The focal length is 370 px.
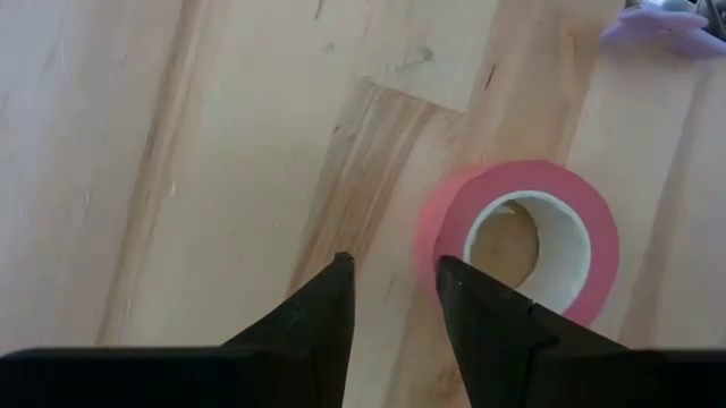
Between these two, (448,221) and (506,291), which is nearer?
(506,291)

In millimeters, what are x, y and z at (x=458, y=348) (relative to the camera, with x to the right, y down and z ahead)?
(23, 35, 91)

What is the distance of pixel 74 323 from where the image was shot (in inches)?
5.27

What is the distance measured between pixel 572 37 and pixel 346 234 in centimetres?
13.1

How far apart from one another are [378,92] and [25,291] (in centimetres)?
15.0

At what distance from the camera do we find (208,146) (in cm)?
13.9

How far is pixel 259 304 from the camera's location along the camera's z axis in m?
0.145

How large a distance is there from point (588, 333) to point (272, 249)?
0.112 meters

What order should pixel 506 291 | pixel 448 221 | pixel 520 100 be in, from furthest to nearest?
pixel 520 100, pixel 448 221, pixel 506 291

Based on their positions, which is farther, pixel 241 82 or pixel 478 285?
pixel 241 82

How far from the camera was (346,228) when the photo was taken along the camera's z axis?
0.492 feet

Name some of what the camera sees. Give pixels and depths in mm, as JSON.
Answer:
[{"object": "pink tape", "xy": [521, 240], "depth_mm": 147}]

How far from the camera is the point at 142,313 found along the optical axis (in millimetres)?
138

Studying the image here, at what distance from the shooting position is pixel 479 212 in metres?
0.116

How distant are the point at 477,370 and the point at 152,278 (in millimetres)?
120

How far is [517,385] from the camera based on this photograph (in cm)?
6.3

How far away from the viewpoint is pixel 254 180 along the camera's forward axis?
14.3cm

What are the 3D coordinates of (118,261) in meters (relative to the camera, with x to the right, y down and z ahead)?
(-0.092, 0.020, 0.136)
